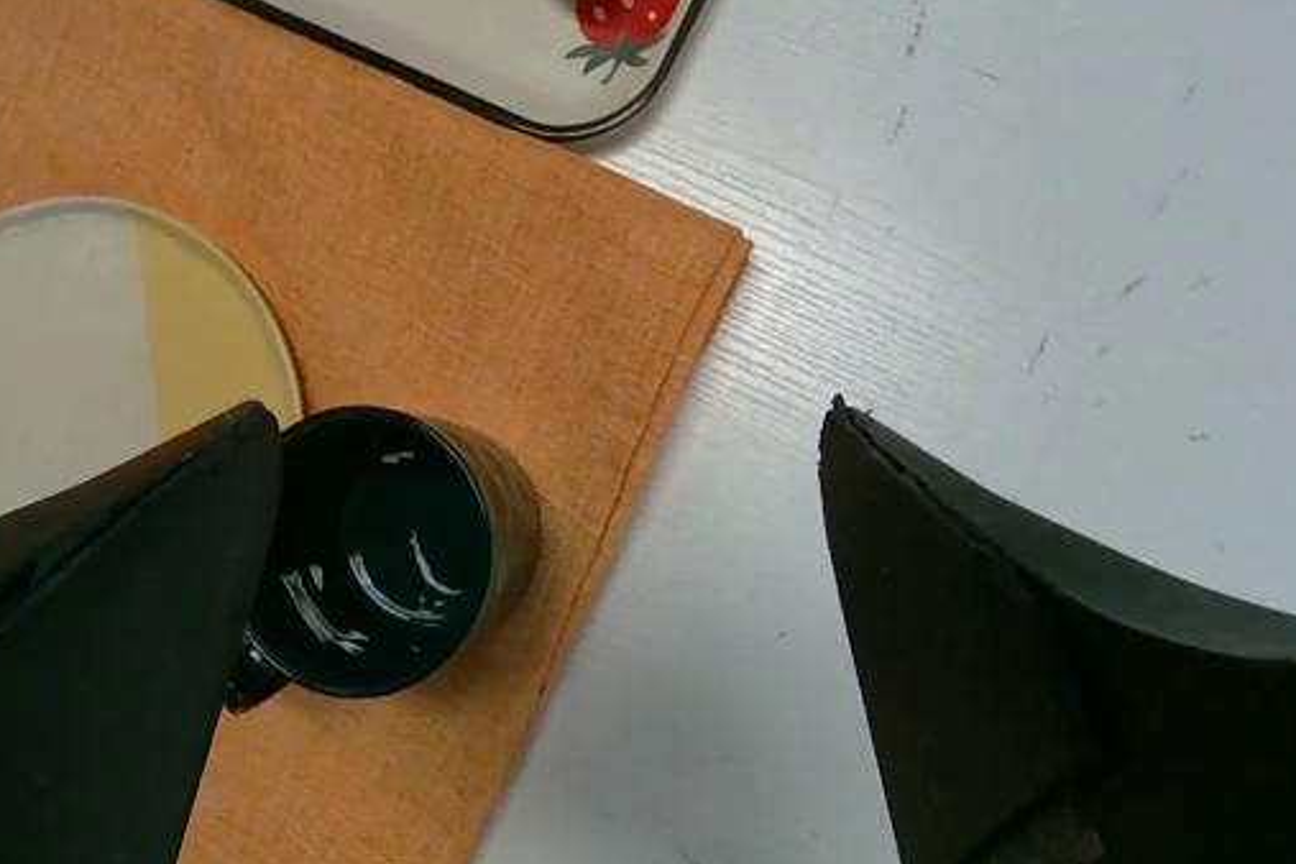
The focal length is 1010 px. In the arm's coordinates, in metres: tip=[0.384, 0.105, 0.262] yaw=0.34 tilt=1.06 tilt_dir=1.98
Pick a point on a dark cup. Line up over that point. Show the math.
Dark cup: at (405, 538)
Spot straight below the gripper: (650, 464)
Offset right in the picture ~ -0.094 m
Offset up in the picture ~ -0.028 m
Picture right, in the arm's axes = (cos(yaw), sin(yaw)) = (cos(0.34), sin(0.34)) = (0.943, 0.333)
Picture up, in the arm's axes = (-sin(yaw), cos(yaw)) = (-0.333, 0.943)
Move = offset right * picture right + offset up * picture up = -0.094 * (0.943, 0.333) + (-0.028) * (-0.333, 0.943) = (-0.079, -0.058) m
Target = tip + move = (0.384, 0.105) + (-0.079, -0.058) = (0.305, 0.047) m
Length of the move = sqrt((-0.079)**2 + (-0.058)**2) = 0.098 m
Already lined up (within 0.02 m)? 0.098 >= 0.02, so no
